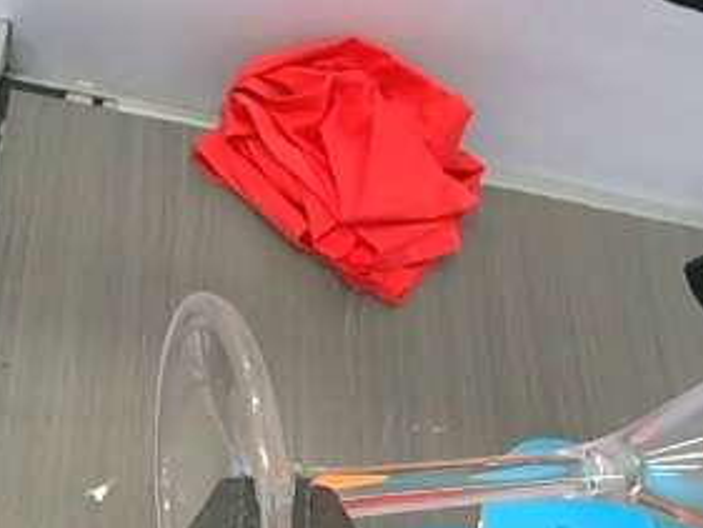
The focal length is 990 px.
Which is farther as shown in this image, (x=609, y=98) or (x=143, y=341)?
(x=609, y=98)

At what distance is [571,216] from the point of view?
0.874 meters

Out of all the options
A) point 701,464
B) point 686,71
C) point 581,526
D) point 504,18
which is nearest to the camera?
point 701,464

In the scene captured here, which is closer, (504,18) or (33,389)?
(33,389)

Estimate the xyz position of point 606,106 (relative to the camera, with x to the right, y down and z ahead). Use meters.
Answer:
(0.220, -0.134, 0.889)

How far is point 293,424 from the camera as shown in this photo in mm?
667

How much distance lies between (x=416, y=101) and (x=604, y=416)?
0.930ft

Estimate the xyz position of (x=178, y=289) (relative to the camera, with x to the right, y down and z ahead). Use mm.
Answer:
(-124, 19, 701)

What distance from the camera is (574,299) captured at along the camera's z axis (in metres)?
0.820

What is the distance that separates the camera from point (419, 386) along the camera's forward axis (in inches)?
28.30

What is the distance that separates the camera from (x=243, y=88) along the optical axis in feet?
2.477

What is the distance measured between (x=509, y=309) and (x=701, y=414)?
605 mm

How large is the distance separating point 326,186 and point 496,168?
0.213 m

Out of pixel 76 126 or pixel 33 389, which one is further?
pixel 76 126

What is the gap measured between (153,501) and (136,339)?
0.120m

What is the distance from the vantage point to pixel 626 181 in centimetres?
96.6

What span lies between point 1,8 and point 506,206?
17.30 inches

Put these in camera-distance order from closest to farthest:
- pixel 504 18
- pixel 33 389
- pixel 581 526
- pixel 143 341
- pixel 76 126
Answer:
pixel 581 526 → pixel 33 389 → pixel 143 341 → pixel 76 126 → pixel 504 18

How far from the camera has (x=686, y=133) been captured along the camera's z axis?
3.015 feet

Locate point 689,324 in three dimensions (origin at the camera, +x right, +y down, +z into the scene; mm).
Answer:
(284, 53, 846)

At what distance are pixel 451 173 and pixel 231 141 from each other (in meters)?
0.179

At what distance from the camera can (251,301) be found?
2.344ft

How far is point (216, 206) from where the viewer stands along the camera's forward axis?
756 millimetres
